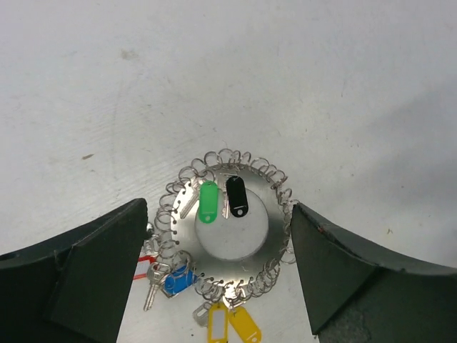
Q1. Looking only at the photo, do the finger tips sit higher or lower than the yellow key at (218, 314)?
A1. Higher.

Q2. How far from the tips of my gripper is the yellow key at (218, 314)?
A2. 21.3 centimetres.

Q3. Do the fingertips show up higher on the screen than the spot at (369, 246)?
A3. Yes.

